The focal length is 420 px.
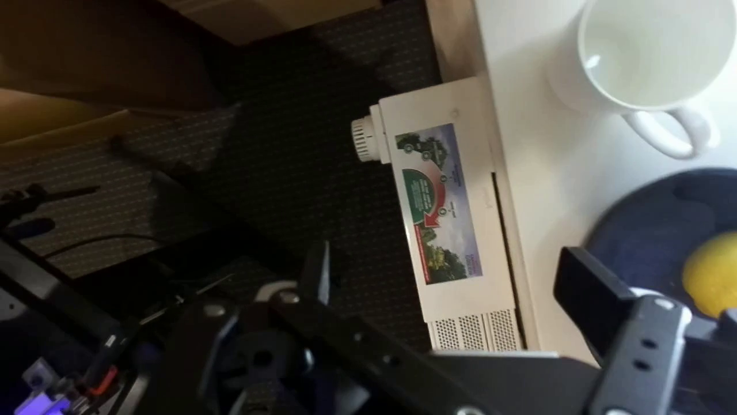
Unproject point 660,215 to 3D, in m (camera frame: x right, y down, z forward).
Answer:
(0.230, 0.005, 0.334)

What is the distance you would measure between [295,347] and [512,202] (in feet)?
1.044

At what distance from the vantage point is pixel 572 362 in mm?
95

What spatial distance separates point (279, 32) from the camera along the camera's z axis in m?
1.136

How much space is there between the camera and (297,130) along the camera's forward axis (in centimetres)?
119.8

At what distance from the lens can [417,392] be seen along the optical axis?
0.242 ft

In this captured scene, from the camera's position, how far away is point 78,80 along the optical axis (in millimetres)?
671

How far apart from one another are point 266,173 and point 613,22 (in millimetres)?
1035

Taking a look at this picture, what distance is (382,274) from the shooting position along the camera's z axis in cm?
123.6

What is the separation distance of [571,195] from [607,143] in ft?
0.173

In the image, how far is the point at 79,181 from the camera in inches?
51.43

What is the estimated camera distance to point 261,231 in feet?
4.122

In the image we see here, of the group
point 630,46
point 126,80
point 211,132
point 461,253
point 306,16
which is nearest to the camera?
point 630,46

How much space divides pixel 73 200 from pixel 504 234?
1.339m

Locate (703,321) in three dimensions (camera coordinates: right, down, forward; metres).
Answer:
(0.093, 0.031, 0.117)

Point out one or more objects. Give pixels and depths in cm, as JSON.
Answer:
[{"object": "lemon", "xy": [714, 274], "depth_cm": 31.4}]

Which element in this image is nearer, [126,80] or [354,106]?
[126,80]

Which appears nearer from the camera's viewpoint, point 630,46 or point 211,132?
point 630,46
